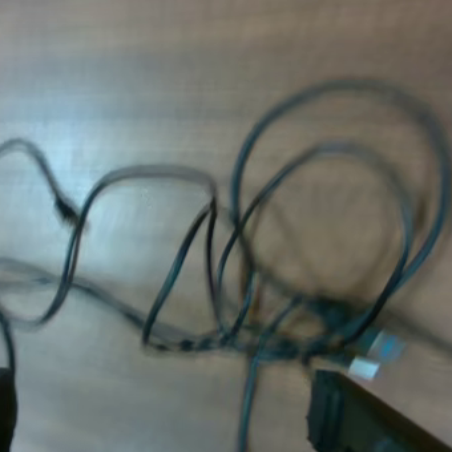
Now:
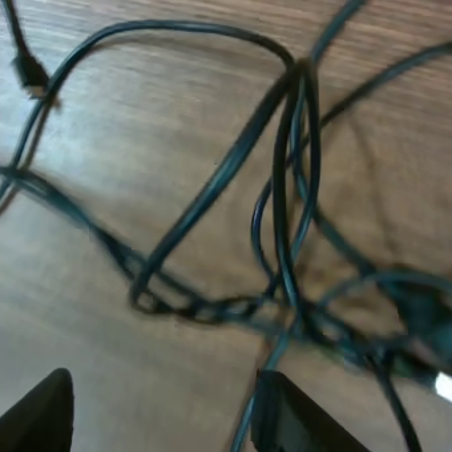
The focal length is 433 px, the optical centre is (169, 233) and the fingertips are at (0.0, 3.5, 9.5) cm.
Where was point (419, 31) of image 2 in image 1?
[297, 142]
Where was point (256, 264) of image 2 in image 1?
[228, 307]
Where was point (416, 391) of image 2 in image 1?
[341, 372]
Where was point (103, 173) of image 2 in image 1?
[122, 266]
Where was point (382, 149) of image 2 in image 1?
[294, 217]
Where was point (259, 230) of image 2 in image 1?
[222, 286]
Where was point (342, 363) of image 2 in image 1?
[292, 362]
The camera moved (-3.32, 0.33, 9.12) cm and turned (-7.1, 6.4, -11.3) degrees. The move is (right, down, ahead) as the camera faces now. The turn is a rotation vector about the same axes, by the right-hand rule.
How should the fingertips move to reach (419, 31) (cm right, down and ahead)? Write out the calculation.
In image 1: (297, 142)
Lens distortion: small
With the camera's turn undone = (297, 142) rotated by (7.1, -6.4, 11.3) degrees = (270, 111)
Disparity in x = 270 - 419 = -149 px
Pixels from centre = 270 - 169 = 101 px
Depth = (focal length * move right - pixels from centre * move ahead) / disparity = (433 * (-3.32) - 101 * 9.12) / (-149) = (-1437.56 - 921.12) / (-149) = -2358.68 / (-149) = 15.8 cm
Right of the camera ≈ 9.2 cm
Down from the camera ≈ -7.5 cm
From the fingertips = (right, down, depth) - fingertips = (9.2, -7.5, 15.8) - (0.0, 3.5, 9.5) = (9.2, -11.0, 6.3) cm
Between the fingers? no
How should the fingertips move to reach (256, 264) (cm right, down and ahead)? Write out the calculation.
In image 1: (228, 307)
Lens distortion: small
With the camera's turn undone = (228, 307) rotated by (7.1, -6.4, 11.3) degrees = (169, 258)
Disparity in x = 169 - 256 = -87 px
Pixels from centre = 169 - 169 = 0 px
Depth = (focal length * move right - pixels from centre * move ahead) / disparity = (433 * (-3.32) - 0 * 9.12) / (-87) = (-1437.56 - 0) / (-87) = -1437.56 / (-87) = 16.5 cm
Right of the camera = (x - centre x) * depth / focal length = (256 - 169) * 16.5 / 433 = 3.3 cm
Down from the camera = (y - centre y) * depth / focal length = (264 - 233) * 16.5 / 433 = 1.2 cm
From the fingertips = (right, down, depth) - fingertips = (3.3, 1.2, 16.5) - (0.0, 3.5, 9.5) = (3.3, -2.3, 7.0) cm
Between the fingers? no
